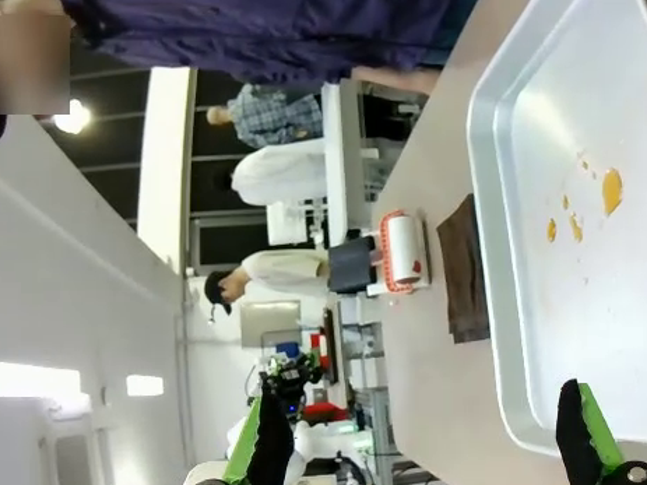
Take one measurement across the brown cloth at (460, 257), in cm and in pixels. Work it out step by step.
Real span ≈ 16.8 cm
Edges: (455, 212), (470, 339)
Apparent span = √((470 − 455)² + (339 − 212)²) = 128 px
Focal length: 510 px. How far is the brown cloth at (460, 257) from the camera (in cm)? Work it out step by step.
Distance = focal length × real span ÷ apparent span = 510 × 16.8 ÷ 128 = 66.9 cm
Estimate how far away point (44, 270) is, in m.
2.577
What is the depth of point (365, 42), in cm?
73.3
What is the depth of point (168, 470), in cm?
428.5
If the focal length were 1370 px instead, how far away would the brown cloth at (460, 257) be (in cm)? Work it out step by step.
Distance = focal length × real span ÷ apparent span = 1370 × 16.8 ÷ 128 = 179.8 cm
